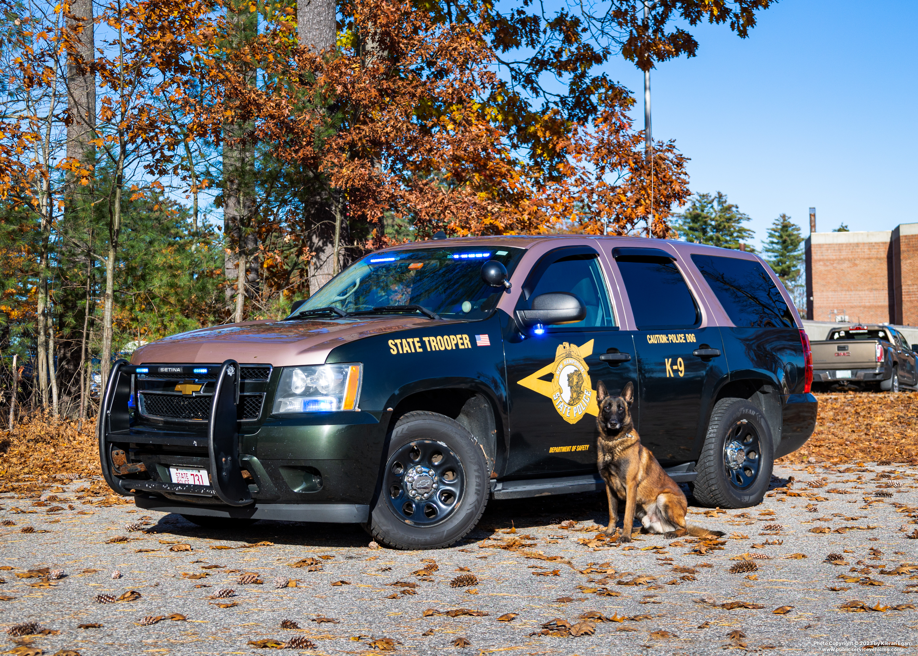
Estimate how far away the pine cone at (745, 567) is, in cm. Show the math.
Edge pixels: (729, 569), (758, 567)
Real span ≈ 17.0 cm
Span in pixels = √((758 - 729)² + (569 - 567)²) = 29 px
Focal length ≈ 980 px
Depth = focal length · real span / span in pixels = 980 · 17.0 / 29 = 574.5 cm
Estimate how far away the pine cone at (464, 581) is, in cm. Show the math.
Edge pixels: (450, 582), (477, 580)
Real span ≈ 14.9 cm
Span in pixels = √((477 - 450)² + (582 - 580)²) = 27 px
Depth = focal length · real span / span in pixels = 980 · 14.9 / 27 = 540.8 cm
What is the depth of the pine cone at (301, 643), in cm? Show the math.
Edge pixels: (286, 644), (317, 646)
Real span ≈ 12.9 cm
Span in pixels = √((317 - 286)² + (646 - 644)²) = 31 px
Depth = focal length · real span / span in pixels = 980 · 12.9 / 31 = 407.8 cm
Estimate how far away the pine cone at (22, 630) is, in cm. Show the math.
Edge pixels: (6, 631), (41, 626)
Real span ≈ 15.0 cm
Span in pixels = √((41 - 6)² + (631 - 626)²) = 35 px
Depth = focal length · real span / span in pixels = 980 · 15.0 / 35 = 420.0 cm
